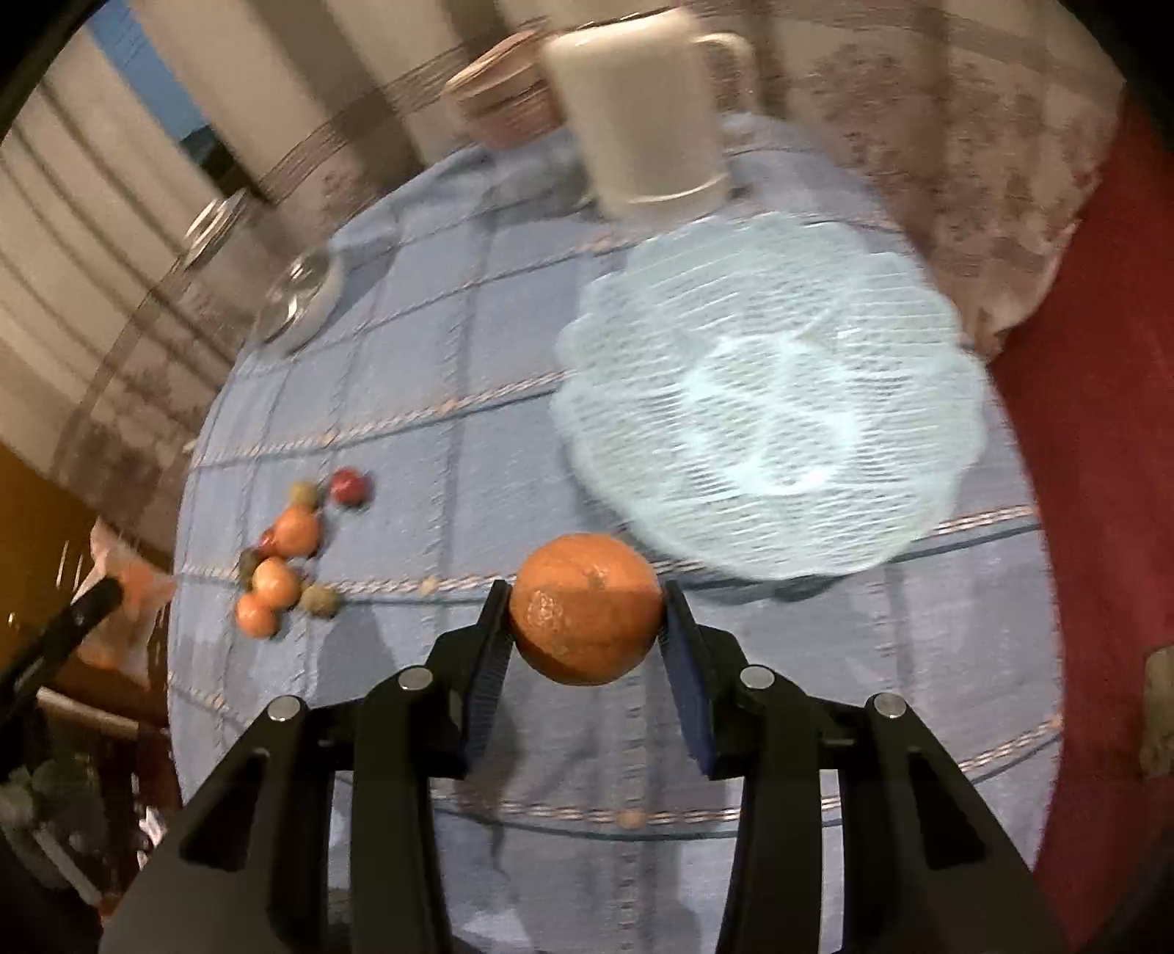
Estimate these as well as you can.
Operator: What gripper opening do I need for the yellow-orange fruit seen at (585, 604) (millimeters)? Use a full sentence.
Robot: A gripper closing on the yellow-orange fruit seen at (585, 604) needs an opening of about 38 mm.
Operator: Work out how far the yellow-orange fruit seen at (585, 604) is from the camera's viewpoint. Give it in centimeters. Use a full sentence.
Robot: Along the camera's viewing axis, the yellow-orange fruit seen at (585, 604) is 10.1 cm out.
